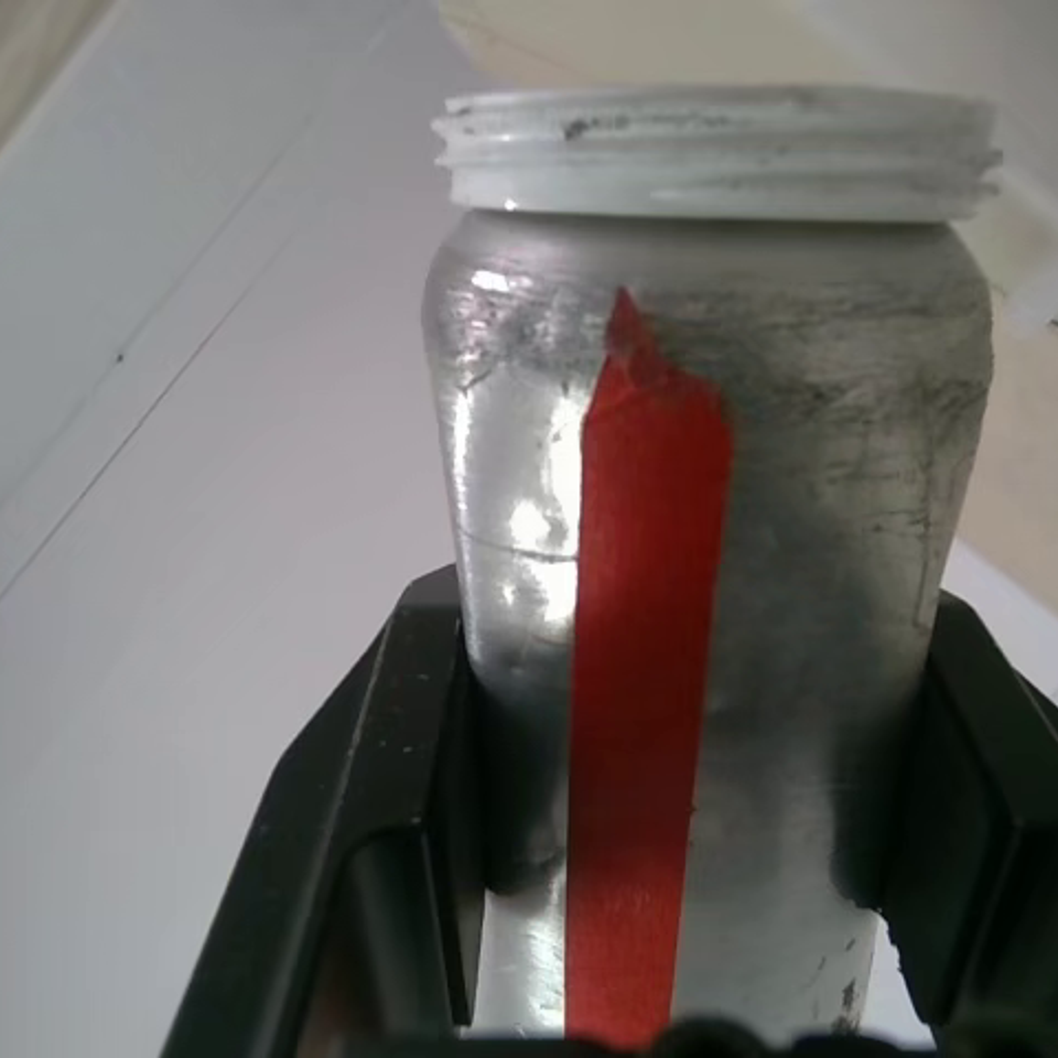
Operator: Suppose you stand behind the camera facing the same way. Which shoulder, left or right, is the silver-grey jar closer to?
Robot: Right.
Operator: If someone looks at a mirrored copy of this photo, which side, right or left, should they search for the silver-grey jar?
Robot: Left.
